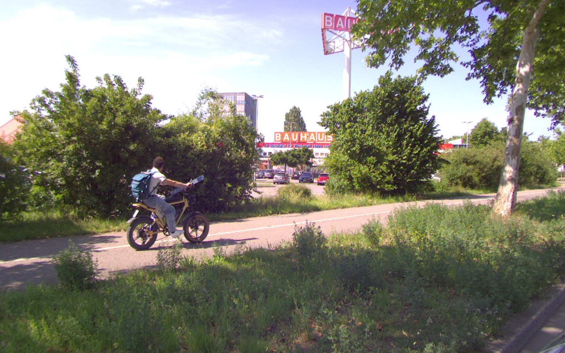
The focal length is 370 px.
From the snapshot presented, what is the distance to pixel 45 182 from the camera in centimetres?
919

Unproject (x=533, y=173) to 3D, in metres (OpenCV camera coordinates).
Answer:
(29.36, -0.30, 47.15)

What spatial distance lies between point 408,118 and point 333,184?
6198mm

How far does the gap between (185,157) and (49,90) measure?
4049mm

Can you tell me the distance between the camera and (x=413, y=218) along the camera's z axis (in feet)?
25.7

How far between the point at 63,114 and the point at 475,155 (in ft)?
89.4

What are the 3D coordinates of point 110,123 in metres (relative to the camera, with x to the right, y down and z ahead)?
(-4.36, -1.30, 9.09)

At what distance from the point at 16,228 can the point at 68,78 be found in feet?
12.8

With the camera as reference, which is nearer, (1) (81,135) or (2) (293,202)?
(1) (81,135)

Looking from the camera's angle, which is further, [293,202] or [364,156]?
[364,156]

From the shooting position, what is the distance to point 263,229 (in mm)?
9057

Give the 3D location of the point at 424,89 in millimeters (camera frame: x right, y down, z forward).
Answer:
(7659, -4545, 21102)

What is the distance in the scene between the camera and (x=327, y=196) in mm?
16689

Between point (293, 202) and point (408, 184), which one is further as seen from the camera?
point (408, 184)

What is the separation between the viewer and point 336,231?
8.92 metres

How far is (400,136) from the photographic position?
66.9 feet

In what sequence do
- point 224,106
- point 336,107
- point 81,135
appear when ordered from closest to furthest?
point 81,135
point 224,106
point 336,107

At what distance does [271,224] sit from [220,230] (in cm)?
170

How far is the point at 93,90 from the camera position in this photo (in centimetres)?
933

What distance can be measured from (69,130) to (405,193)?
53.7 ft

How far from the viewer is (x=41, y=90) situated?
8877mm

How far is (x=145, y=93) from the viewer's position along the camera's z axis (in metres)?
10.2

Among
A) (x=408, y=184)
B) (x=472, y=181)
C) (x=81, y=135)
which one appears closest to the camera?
(x=81, y=135)
